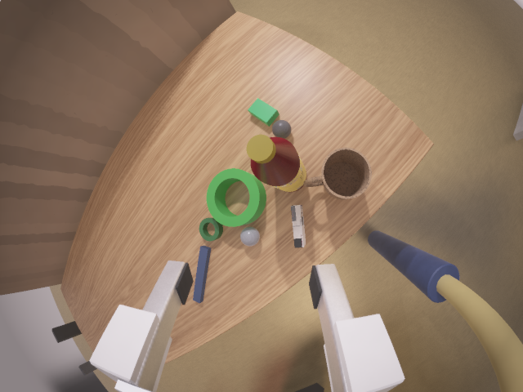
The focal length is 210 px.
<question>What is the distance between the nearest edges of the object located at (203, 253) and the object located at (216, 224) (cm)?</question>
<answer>2.0</answer>
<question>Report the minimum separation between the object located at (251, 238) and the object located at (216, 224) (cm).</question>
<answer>5.2</answer>
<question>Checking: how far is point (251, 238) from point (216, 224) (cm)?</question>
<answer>9.3</answer>
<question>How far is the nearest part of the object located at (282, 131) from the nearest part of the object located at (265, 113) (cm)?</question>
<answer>1.5</answer>
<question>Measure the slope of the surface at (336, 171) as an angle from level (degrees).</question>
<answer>0</answer>
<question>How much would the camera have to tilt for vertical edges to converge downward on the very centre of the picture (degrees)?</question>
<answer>17</answer>
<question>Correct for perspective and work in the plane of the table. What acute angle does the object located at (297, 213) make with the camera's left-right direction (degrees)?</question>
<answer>84</answer>
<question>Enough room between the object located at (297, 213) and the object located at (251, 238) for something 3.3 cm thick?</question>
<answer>yes</answer>
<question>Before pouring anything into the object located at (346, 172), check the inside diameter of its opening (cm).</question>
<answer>7.3</answer>
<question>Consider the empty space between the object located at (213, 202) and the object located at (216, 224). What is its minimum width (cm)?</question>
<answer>1.4</answer>
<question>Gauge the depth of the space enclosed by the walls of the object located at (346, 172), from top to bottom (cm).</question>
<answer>8.8</answer>
